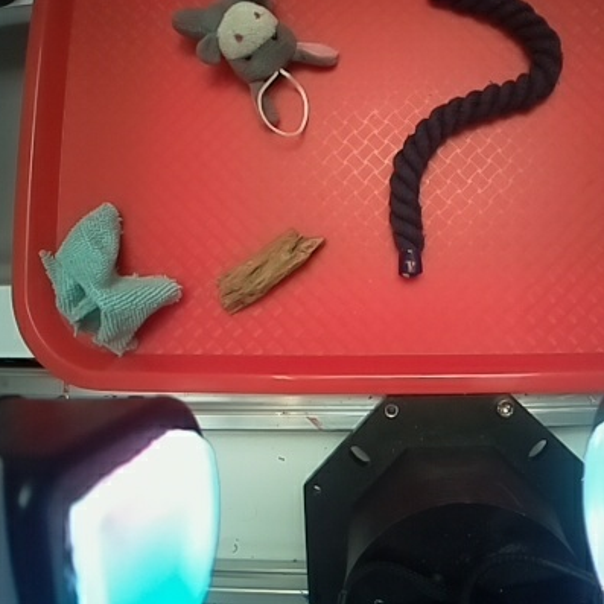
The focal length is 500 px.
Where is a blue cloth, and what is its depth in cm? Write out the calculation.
Pixel: (102, 280)
Edge pixels: (67, 236), (142, 326)
Apparent span = √((142 - 67)² + (326 - 236)²) = 117 px
Actual span ≈ 6.7 cm
Depth = focal length · actual span / apparent span = 500 · 6.7 / 117 = 28.6 cm
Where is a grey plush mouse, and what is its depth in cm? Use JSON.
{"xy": [245, 31], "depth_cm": 26.9}
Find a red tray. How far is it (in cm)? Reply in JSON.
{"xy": [371, 343], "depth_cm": 28.1}
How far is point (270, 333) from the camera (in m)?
0.28
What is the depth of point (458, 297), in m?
0.28
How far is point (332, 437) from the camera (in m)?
0.28
